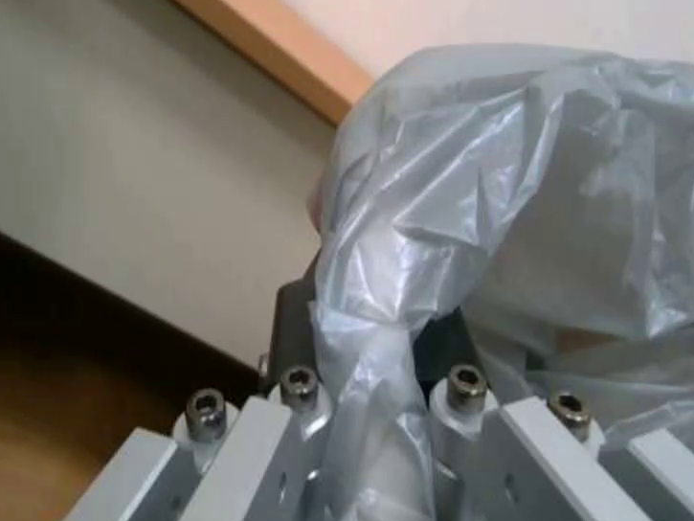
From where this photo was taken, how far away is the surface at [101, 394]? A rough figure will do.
Approximately 0.52 m
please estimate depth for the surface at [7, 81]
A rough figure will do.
Approximately 0.24 m
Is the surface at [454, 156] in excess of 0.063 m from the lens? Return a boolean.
True
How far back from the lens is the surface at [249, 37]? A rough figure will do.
Approximately 0.25 m
